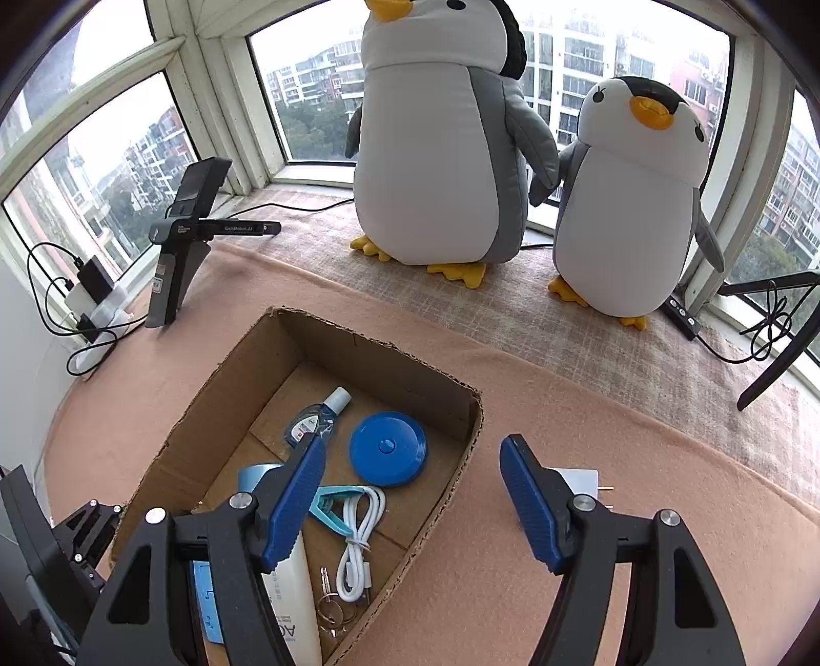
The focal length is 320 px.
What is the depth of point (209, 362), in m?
0.271
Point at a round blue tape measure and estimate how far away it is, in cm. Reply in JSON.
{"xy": [388, 444], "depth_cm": 19.2}
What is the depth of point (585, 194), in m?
0.194
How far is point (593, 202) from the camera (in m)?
0.194
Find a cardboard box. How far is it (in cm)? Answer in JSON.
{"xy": [294, 357], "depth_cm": 24.6}
